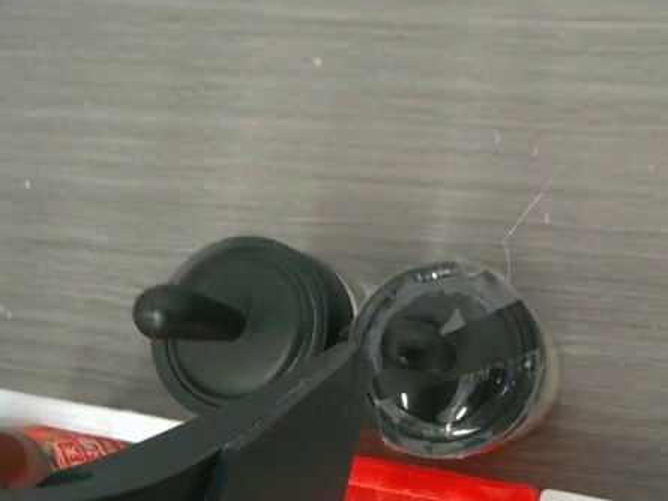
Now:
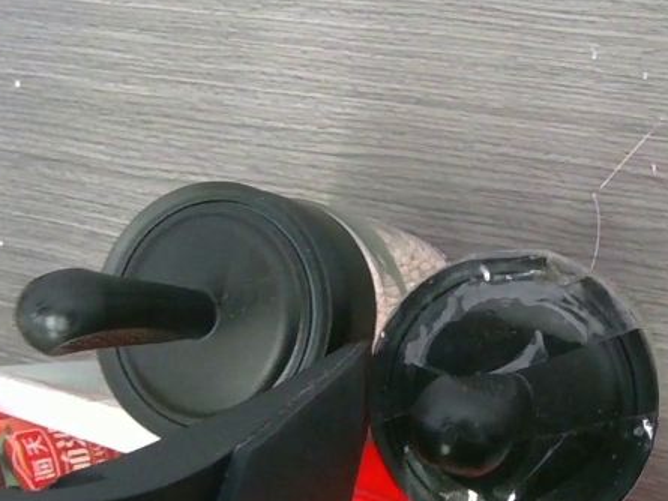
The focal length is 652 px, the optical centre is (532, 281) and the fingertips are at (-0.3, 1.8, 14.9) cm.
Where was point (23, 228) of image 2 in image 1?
[29, 301]
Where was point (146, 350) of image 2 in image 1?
[192, 348]
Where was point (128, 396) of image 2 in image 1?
[174, 386]
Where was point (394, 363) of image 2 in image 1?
[363, 347]
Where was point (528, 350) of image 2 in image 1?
[451, 319]
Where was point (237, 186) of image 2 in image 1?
[253, 235]
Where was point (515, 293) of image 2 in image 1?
[439, 287]
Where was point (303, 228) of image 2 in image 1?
[302, 261]
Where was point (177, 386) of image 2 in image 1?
[213, 375]
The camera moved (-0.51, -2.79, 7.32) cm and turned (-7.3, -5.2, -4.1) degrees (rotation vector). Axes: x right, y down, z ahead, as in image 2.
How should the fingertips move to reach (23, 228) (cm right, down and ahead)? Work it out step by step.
In image 1: (29, 301)
Lens distortion: small
Without the rotation = (29, 301) rotated by (7.3, 5.2, 4.1) degrees = (117, 187)
Parallax in x = 117 − 23 = 94 px
Pixels from centre = 117 − 532 = -415 px
Depth = (focal length × move right − pixels from centre × move ahead) ÷ parallax = (652 × (-0.51) − (-415) × 7.32) ÷ 94 = (-332.52 − (-3037.8)) ÷ 94 = 2705.28 ÷ 94 = 28.8 cm
Right of the camera ≈ -22.8 cm
Down from the camera ≈ -2.3 cm
Offset = (right, down, depth) − fingertips = (-22.8, -2.3, 28.8) − (-0.3, 1.8, 14.9) = (-22.5, -4.1, 13.9) cm
Would the fingertips close on that exact spot? no
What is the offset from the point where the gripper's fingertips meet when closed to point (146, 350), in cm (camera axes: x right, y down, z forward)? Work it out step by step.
In image 1: (192, 348)
Lens distortion: small
Without the rotation = (192, 348) rotated by (7.3, 5.2, 4.1) degrees = (264, 242)
Parallax in x = 264 − 146 = 118 px
Pixels from centre = 264 − 532 = -268 px
Depth = (focal length × move right − pixels from centre × move ahead) ÷ parallax = (652 × (-0.51) − (-268) × 7.32) ÷ 118 = (-332.52 − (-1961.76)) ÷ 118 = 1629.24 ÷ 118 = 13.8 cm
Right of the camera = (x − centre x) × depth ÷ focal length = (146 − 532) × 13.8 ÷ 652 = -8.2 cm
Down from the camera = (y − centre y) × depth ÷ focal length = (350 − 281) × 13.8 ÷ 652 = 1.5 cm
Offset = (right, down, depth) − fingertips = (-8.2, 1.5, 13.8) − (-0.3, 1.8, 14.9) = (-7.9, -0.3, -1.1) cm
Would the fingertips close on that exact spot? no
